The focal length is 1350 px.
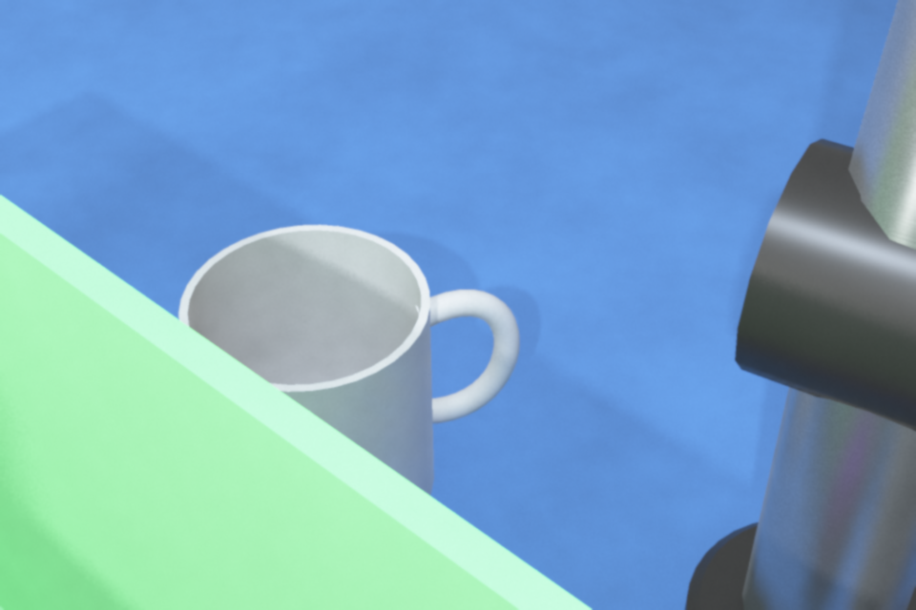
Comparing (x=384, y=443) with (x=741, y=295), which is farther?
(x=741, y=295)

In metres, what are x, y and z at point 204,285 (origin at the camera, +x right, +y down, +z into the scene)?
(-0.091, -0.007, 0.486)

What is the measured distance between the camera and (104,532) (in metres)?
0.353

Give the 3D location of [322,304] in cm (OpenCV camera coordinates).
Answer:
(-5.3, 0.0, 52.7)

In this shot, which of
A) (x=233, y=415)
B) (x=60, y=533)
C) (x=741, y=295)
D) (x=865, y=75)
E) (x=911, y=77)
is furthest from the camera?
(x=865, y=75)

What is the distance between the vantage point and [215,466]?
279 mm

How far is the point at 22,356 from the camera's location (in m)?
0.327

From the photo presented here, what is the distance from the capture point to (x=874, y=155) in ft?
1.067

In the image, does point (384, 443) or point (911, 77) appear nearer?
point (911, 77)

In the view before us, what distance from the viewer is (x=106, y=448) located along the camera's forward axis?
0.319m

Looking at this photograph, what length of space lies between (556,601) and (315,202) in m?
0.462

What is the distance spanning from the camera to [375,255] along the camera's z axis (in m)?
0.501

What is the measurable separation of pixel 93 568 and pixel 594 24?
512 mm

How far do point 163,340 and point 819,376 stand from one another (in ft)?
0.546

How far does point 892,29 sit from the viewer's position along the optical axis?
0.322 metres

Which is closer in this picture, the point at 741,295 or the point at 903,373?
the point at 903,373

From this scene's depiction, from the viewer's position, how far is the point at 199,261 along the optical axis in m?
0.631

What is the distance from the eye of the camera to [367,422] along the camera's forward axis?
45.8 cm

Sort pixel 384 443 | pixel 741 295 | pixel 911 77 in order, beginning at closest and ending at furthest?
pixel 911 77 → pixel 384 443 → pixel 741 295

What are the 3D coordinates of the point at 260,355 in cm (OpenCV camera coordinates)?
(-7.8, 2.0, 53.3)

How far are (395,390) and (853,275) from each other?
18.1 centimetres

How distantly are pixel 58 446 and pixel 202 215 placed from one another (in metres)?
0.325

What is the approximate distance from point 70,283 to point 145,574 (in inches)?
3.89
